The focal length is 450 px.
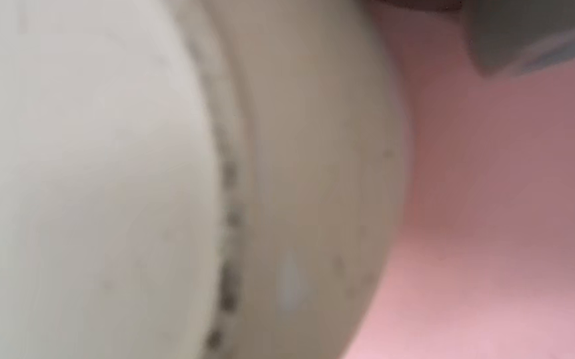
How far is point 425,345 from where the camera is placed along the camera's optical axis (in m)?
0.130

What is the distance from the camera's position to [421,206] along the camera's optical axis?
0.126 m

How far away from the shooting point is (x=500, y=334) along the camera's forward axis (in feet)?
0.406

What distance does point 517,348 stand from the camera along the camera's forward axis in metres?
0.123

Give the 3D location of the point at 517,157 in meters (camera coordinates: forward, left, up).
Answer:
(0.117, -0.059, 0.005)

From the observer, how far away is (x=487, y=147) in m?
0.119

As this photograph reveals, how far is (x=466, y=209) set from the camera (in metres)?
0.122

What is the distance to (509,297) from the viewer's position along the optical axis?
0.400 ft

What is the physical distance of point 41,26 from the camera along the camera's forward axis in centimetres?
4.0

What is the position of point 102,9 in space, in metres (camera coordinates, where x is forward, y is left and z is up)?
(0.039, 0.016, 0.014)

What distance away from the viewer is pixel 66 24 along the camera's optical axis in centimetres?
4.0
